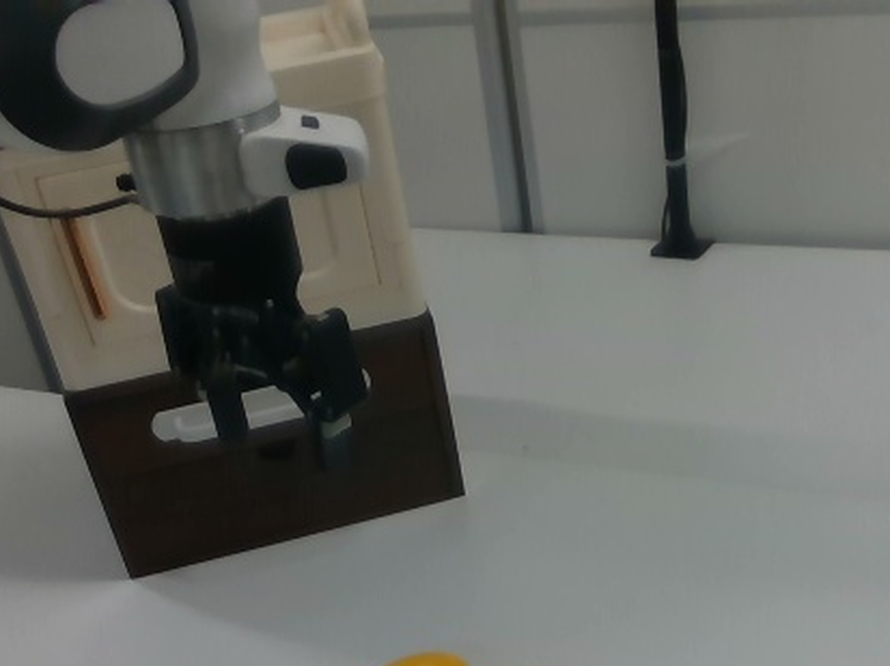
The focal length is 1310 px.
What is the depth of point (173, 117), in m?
0.684
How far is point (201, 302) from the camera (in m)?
0.751
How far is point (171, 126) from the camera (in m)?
0.698
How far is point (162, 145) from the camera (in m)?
0.695
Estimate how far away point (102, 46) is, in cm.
60.9
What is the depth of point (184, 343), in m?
0.831
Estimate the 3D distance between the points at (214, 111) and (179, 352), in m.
0.189
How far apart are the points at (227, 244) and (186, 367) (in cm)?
13.3
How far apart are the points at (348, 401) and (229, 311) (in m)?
0.092
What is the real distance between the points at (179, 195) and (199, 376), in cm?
15.2
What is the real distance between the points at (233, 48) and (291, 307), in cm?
14.8
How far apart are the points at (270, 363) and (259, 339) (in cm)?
1.6
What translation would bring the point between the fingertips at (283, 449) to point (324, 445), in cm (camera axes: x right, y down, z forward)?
3.3, 0.0, -4.2
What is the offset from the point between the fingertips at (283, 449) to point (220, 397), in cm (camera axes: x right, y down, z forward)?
-4.1, -3.4, 0.5
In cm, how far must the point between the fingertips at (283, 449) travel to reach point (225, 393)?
5.4
